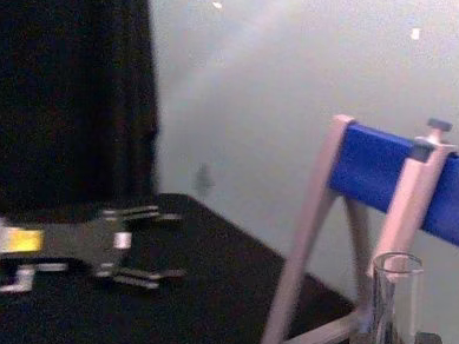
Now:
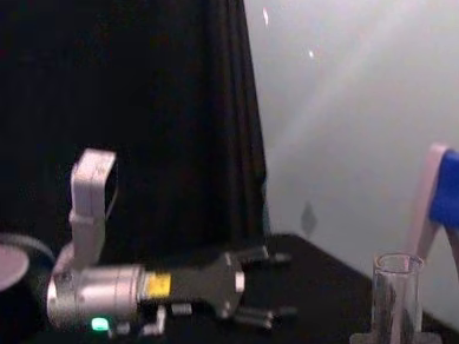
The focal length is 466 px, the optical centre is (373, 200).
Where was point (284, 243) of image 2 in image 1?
[174, 203]
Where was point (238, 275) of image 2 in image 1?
[121, 234]
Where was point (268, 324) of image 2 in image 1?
[153, 286]
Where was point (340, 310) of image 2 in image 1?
[231, 275]
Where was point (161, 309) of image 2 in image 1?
[27, 266]
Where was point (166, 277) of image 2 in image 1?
[35, 233]
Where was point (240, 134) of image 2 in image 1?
[129, 83]
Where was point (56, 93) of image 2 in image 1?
out of view
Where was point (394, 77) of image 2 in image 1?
[303, 42]
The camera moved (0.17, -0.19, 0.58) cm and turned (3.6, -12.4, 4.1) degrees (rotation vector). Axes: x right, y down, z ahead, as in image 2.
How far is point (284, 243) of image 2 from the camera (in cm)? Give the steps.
Match in image 1: (174, 203)
Lens distortion: small
With the camera's turn undone = (174, 203) rotated by (-3.6, 12.4, -4.1) degrees = (286, 241)
Disparity in x = 286 - 284 = 2 px, too small to triangulate
Depth ~ 96.5 cm
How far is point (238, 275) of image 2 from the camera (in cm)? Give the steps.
Match in image 1: (121, 234)
Lens distortion: small
With the camera's turn undone = (121, 234) rotated by (-3.6, 12.4, -4.1) degrees = (242, 273)
Disparity in x = 242 - 238 = 4 px, too small to triangulate
Depth ~ 48.6 cm
